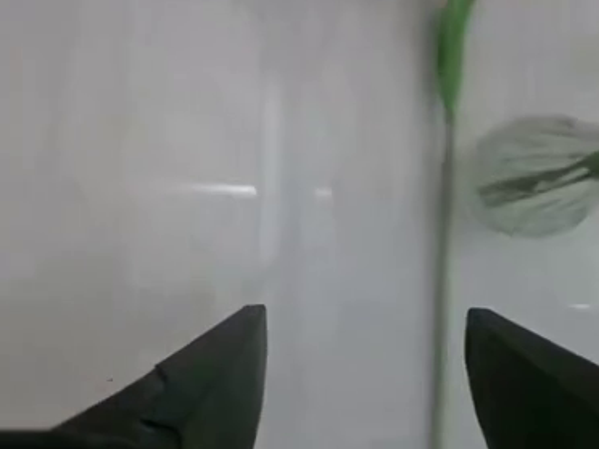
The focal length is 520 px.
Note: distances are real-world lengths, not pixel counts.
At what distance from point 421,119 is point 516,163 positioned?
5.8 centimetres

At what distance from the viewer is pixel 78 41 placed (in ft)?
0.745

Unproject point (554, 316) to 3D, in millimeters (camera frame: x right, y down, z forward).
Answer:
(156, 56, 307)

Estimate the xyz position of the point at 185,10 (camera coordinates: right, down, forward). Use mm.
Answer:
(-53, -100, 245)

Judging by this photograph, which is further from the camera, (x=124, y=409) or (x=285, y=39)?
(x=285, y=39)

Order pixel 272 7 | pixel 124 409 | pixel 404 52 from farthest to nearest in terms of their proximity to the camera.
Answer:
pixel 404 52 > pixel 272 7 > pixel 124 409

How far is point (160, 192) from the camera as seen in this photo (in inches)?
9.17

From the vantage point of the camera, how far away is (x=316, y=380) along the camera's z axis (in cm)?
24.9

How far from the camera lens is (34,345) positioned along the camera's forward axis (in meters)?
0.209

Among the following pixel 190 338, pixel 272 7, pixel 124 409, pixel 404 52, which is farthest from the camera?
pixel 404 52

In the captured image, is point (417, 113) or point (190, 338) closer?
point (190, 338)

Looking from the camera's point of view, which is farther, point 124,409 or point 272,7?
point 272,7

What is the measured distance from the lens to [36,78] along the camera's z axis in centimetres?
22.0

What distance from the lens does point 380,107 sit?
0.278 m

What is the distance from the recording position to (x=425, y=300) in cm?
27.6

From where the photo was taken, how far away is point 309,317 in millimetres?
251

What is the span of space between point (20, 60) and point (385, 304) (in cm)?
19.9

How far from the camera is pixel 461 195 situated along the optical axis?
29.1 centimetres

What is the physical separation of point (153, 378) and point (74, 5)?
8.26 inches

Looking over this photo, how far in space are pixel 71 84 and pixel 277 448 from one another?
7.29 inches

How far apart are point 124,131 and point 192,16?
64 mm

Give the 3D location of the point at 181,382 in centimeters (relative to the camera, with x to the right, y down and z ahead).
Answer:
(-1.6, 2.1, 6.9)

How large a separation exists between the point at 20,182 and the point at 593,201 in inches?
9.82
